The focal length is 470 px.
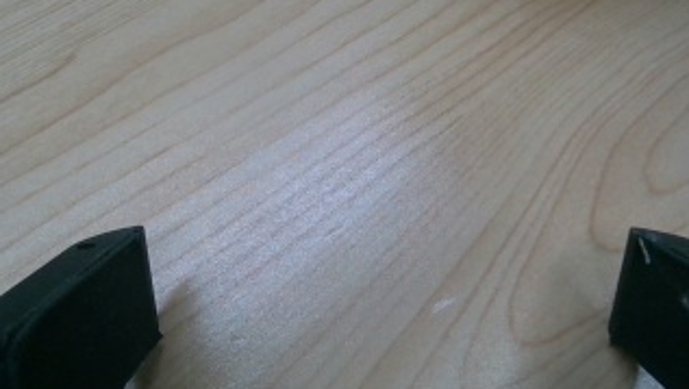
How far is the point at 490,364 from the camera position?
0.299 ft

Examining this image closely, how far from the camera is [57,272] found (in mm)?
66

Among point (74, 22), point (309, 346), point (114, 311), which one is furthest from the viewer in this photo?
point (74, 22)

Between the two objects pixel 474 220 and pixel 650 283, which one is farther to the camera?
pixel 474 220

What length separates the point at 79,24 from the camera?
135 mm

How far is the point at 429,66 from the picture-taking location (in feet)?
0.422

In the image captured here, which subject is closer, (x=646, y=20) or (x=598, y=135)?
(x=598, y=135)

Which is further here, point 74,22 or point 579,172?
point 74,22

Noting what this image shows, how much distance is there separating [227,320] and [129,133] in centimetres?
5.5

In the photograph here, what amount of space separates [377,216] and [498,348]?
1.47 inches

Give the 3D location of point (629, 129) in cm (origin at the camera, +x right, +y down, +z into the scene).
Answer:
(7.1, -1.6, 12.0)

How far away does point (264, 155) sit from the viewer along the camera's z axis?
0.374 ft

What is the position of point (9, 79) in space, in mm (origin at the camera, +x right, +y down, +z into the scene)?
(-89, -31, 125)

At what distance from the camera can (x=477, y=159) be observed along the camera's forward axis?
11.4cm

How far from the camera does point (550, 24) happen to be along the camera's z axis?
0.450 feet

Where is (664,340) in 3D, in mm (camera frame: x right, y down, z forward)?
(51, 23, 74)

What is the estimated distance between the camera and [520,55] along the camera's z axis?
131mm

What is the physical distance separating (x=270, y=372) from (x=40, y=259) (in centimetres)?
5.7

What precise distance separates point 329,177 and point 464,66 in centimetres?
5.0

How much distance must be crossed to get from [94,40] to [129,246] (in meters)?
0.083

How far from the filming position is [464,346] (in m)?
0.093

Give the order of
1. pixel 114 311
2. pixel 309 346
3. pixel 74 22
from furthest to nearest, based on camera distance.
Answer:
pixel 74 22, pixel 309 346, pixel 114 311
